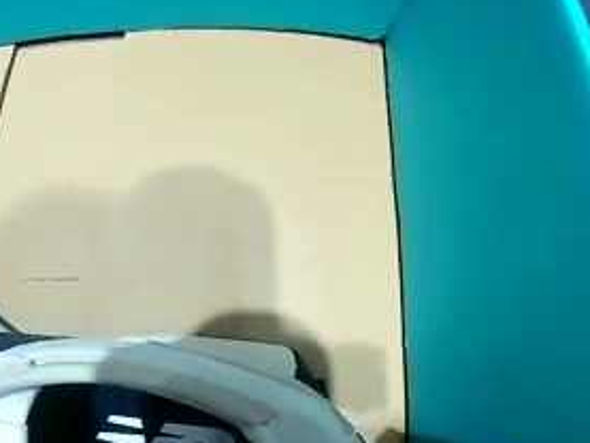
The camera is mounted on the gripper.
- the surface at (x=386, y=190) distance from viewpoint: 22 centimeters.
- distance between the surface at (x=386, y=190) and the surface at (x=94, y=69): 17 centimeters.
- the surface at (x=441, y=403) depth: 16 centimeters.
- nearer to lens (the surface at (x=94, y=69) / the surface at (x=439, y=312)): The surface at (x=439, y=312).
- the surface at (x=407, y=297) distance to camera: 20 centimeters.
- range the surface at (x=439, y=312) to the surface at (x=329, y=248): 6 centimeters.
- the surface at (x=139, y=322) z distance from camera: 19 centimeters.
